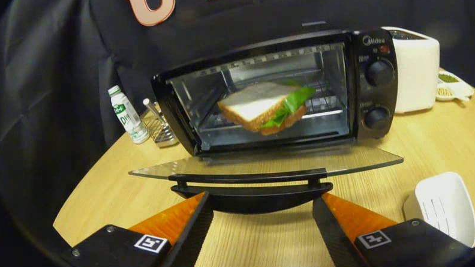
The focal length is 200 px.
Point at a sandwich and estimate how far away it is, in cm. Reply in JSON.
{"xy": [265, 108], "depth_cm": 25.2}
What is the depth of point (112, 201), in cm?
30.0
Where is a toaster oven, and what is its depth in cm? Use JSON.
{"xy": [339, 61], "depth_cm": 22.9}
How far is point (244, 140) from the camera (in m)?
0.32
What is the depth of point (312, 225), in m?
0.19
